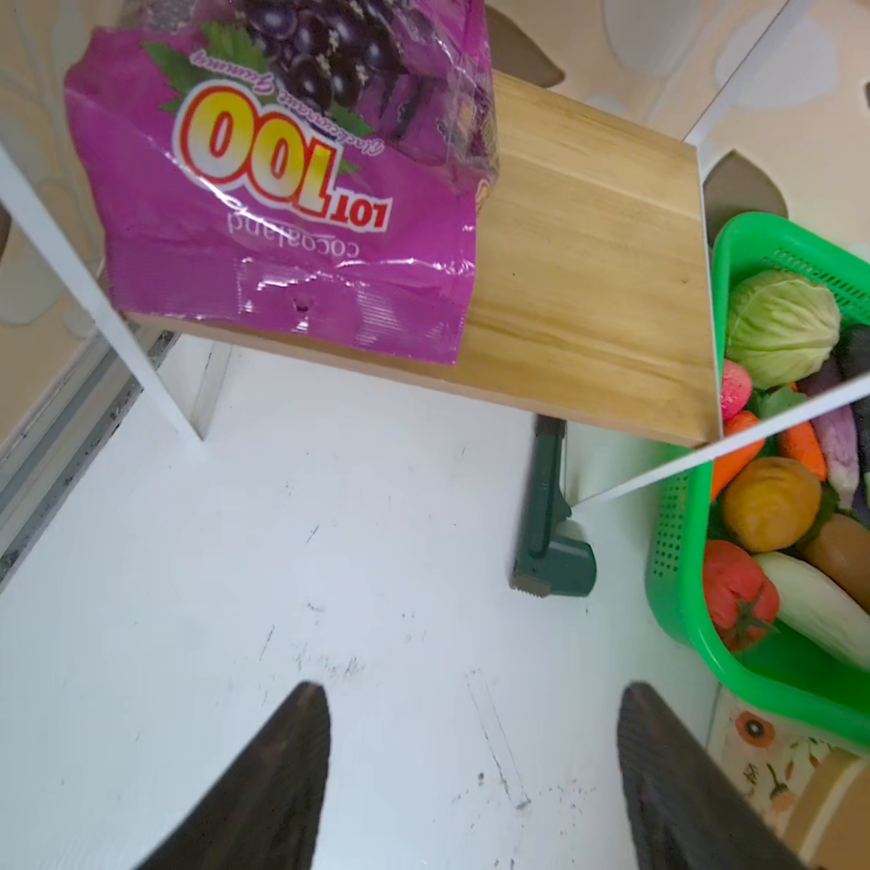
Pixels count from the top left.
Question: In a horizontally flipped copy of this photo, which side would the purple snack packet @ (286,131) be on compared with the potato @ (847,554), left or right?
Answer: right

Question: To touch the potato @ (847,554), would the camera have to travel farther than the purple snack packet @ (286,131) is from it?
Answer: yes

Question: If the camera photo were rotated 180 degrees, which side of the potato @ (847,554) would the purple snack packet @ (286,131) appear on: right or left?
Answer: right

